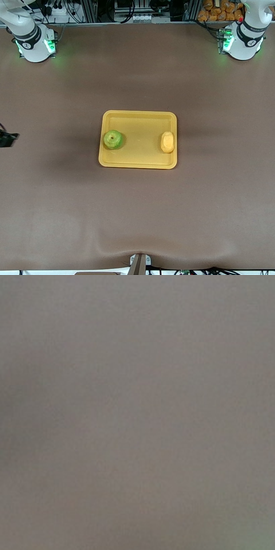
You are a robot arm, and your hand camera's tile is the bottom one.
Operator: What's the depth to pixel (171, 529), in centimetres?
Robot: Pixel (171, 529) sits about 61.9 centimetres away.
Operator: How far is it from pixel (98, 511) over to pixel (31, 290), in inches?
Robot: The distance is about 10.4 inches.
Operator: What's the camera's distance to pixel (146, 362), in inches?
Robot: Its depth is about 19.6 inches.
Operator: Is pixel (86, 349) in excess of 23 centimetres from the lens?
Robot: yep
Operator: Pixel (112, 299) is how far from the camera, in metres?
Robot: I'd estimate 0.458 metres.
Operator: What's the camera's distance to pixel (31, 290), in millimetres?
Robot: 436 millimetres from the camera.
